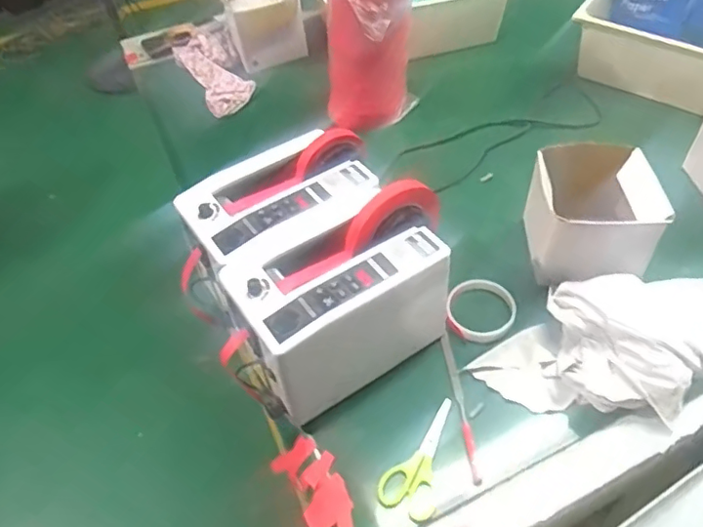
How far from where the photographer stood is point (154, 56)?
114.5 centimetres

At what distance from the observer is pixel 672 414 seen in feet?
1.80

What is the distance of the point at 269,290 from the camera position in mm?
561

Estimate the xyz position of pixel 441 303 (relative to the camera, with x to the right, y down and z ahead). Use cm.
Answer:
(10.1, 4.4, 62.9)

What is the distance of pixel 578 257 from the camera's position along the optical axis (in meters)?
0.65

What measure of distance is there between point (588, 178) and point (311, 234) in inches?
13.83

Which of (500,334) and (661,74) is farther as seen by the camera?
(661,74)

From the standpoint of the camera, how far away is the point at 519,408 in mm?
605

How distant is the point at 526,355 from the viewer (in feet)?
2.10

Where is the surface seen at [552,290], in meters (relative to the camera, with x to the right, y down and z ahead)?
(0.239, 0.032, 0.664)

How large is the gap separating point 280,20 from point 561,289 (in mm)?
752

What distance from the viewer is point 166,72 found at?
1090 millimetres

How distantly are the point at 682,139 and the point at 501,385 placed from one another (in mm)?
542

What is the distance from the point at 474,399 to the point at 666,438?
18.8cm

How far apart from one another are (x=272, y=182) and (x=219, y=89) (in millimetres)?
434

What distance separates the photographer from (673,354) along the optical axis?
55.9 centimetres

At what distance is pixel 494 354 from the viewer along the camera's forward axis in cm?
64.7

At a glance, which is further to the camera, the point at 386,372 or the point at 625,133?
the point at 625,133

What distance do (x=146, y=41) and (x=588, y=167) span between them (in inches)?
35.26

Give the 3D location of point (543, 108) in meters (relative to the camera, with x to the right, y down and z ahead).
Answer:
(0.330, -0.266, 0.958)

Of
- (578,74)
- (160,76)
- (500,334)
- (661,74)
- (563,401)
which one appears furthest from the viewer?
(160,76)

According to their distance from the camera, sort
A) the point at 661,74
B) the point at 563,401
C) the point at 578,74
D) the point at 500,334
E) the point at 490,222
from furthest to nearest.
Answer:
the point at 578,74 → the point at 661,74 → the point at 490,222 → the point at 500,334 → the point at 563,401

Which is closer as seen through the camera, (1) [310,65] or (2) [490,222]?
(2) [490,222]
